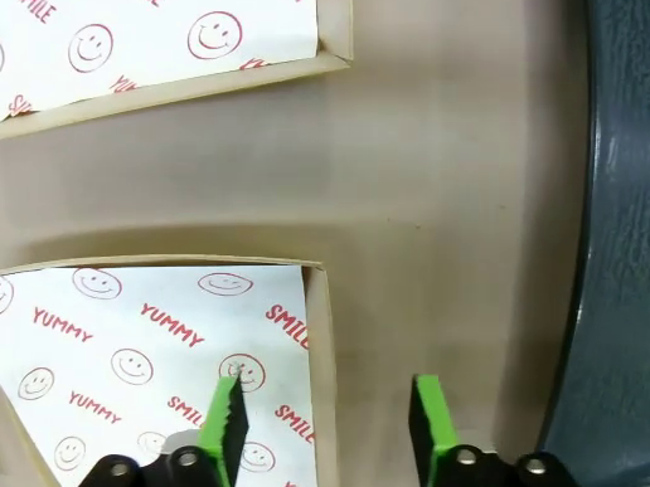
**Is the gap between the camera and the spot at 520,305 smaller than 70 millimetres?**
No.

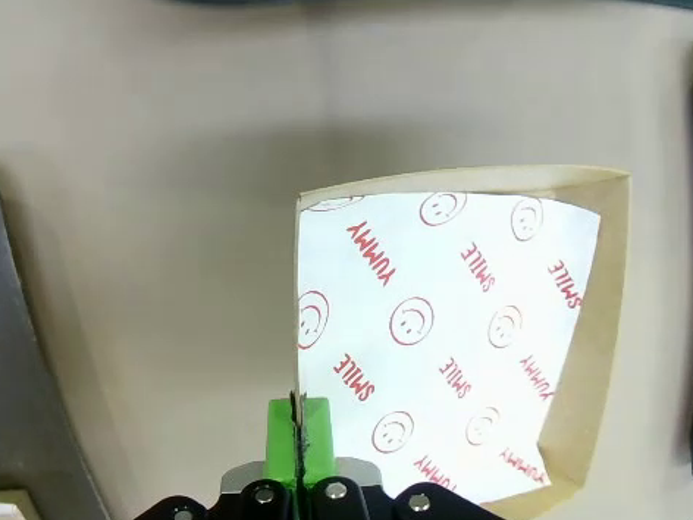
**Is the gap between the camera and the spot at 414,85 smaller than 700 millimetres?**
Yes.

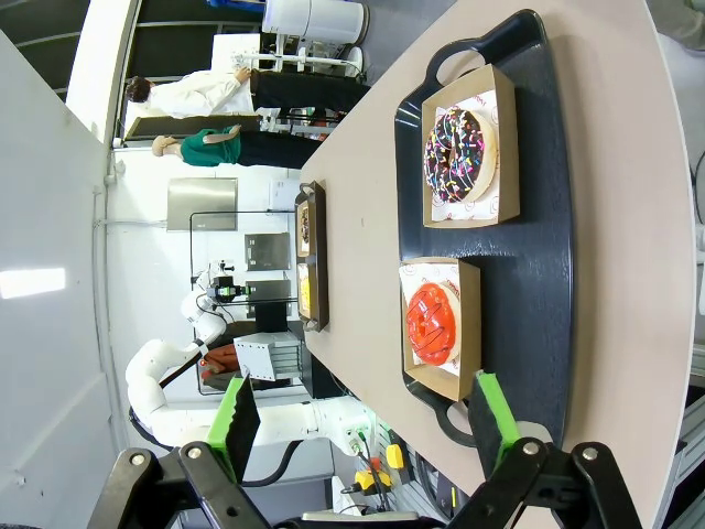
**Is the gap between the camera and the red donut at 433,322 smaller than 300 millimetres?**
No.

